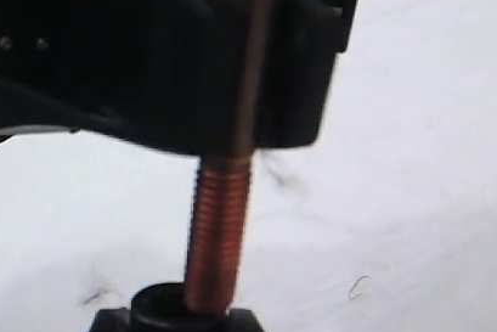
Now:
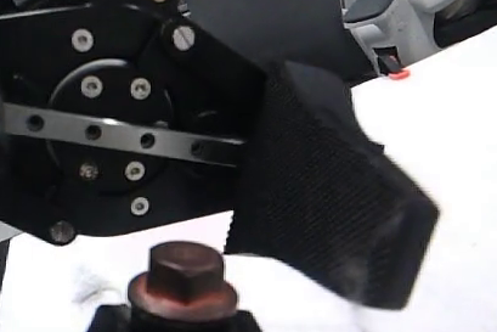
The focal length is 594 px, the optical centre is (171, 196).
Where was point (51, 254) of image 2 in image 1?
[1, 176]
